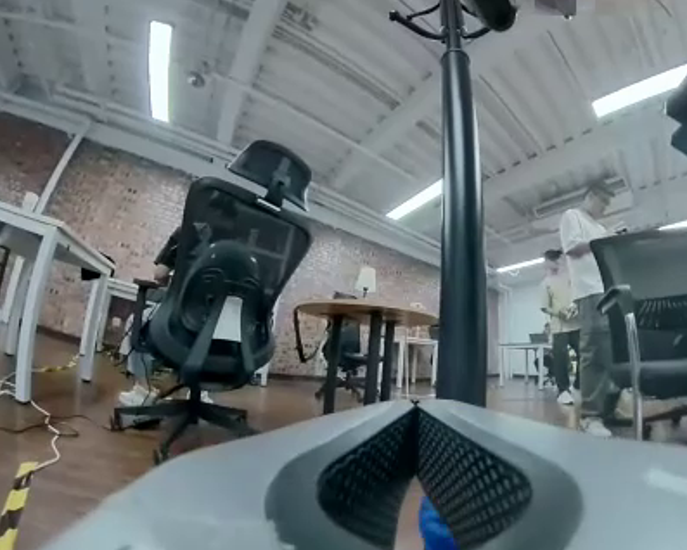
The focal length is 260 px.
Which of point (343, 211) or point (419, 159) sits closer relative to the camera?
point (419, 159)

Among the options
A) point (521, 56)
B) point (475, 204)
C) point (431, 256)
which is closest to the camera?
point (475, 204)

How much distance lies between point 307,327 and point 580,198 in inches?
172.13

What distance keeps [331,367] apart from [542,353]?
3800 millimetres

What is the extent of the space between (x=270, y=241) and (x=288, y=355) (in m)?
2.800

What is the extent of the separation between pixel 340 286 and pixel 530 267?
145.59 inches

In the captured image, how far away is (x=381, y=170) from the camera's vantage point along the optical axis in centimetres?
357.2

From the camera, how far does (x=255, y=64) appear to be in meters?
2.091

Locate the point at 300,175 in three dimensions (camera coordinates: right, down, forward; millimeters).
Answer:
(-185, -400, 1039)

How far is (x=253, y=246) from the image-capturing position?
107.9 centimetres

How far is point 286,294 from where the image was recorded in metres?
3.735

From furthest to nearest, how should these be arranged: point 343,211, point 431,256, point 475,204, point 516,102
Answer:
point 431,256 → point 343,211 → point 516,102 → point 475,204

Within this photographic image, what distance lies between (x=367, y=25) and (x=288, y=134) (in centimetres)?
179.8

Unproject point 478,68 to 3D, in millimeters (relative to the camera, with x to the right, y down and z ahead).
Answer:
(1029, -1743, 1609)

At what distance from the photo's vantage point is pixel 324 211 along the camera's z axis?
13.761 ft

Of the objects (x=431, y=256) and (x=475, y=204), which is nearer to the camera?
(x=475, y=204)

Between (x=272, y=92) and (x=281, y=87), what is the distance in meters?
0.140

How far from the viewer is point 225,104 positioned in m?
2.481

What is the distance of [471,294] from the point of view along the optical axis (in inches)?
9.49

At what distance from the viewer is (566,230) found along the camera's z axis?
1.323 meters

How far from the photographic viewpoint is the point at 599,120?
5.613ft

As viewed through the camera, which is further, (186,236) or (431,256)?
(431,256)

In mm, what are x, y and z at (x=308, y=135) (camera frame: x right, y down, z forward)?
(-510, -1811, 3236)
